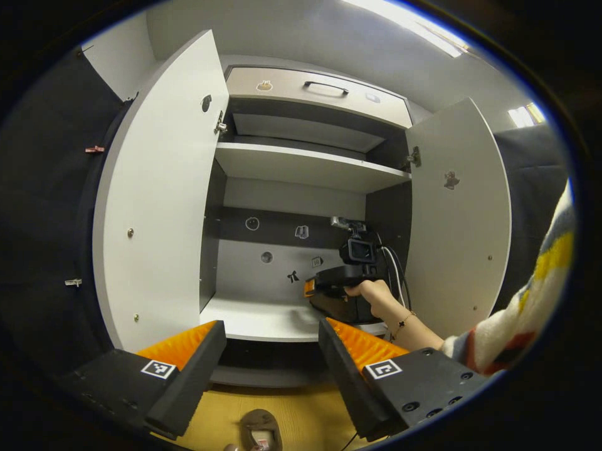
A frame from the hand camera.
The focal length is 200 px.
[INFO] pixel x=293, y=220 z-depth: 68.8 cm.
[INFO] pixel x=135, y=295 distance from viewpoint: 14.6 cm.
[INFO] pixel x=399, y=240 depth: 50.3 cm.
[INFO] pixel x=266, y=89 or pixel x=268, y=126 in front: Pixel x=266, y=89.
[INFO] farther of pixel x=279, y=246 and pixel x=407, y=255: Pixel x=279, y=246.
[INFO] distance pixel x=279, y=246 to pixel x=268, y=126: 46.2 cm.
